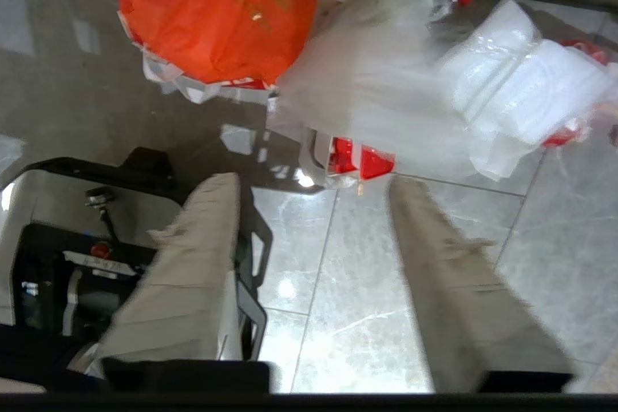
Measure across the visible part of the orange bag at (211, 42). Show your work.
True size ≈ 21.6 cm
Edges: (137, 42), (304, 42)
Apparent size = 304 − 137 = 167 px
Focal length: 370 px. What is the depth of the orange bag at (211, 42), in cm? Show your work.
Depth = focal length × true size ÷ apparent size = 370 × 21.6 ÷ 167 = 47.9 cm
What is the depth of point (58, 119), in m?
0.804
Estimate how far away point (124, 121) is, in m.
0.795
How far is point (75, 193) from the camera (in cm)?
61.8
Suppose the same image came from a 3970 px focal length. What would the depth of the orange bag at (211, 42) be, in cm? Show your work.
Depth = focal length × true size ÷ apparent size = 3970 × 21.6 ÷ 167 = 513.5 cm
